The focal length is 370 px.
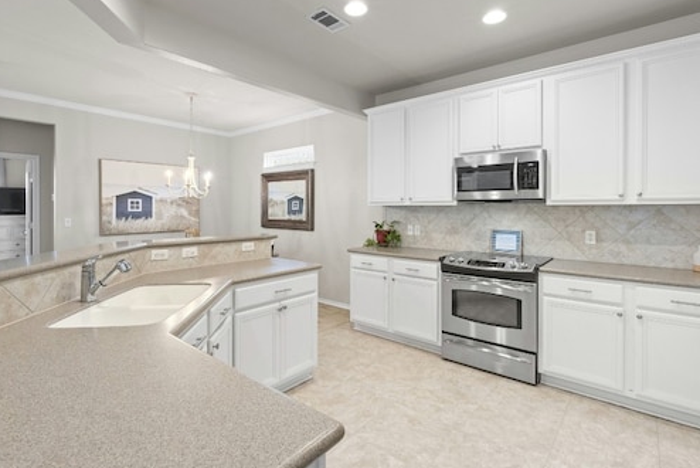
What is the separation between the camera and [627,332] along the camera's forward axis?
8.22ft

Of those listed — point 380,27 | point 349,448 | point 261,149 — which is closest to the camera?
point 349,448

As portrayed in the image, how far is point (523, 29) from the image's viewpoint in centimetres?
276

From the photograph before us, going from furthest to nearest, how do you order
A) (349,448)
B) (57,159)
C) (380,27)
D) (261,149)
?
(261,149)
(57,159)
(380,27)
(349,448)

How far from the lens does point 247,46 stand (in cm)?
296

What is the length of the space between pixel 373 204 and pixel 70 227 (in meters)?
4.13

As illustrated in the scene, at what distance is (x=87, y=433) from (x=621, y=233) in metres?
3.48

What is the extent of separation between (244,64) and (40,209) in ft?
14.3

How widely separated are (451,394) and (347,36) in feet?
9.37

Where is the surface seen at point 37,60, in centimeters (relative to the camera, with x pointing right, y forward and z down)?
(-301, 345, -168)

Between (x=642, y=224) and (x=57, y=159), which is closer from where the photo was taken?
(x=642, y=224)

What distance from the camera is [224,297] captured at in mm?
2221

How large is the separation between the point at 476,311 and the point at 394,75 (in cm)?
246

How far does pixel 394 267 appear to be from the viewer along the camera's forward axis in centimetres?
371

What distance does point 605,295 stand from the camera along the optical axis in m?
2.57

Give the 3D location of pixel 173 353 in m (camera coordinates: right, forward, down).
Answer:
(-0.56, 1.19, 0.37)

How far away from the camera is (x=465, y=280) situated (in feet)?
10.4

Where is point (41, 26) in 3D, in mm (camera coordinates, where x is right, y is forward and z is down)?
(-2382, 2756, -1609)

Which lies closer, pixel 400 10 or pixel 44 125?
pixel 400 10

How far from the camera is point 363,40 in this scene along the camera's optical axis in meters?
2.96

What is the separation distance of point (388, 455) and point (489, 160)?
239 cm

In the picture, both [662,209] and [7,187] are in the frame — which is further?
[7,187]

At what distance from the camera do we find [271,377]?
2598 millimetres
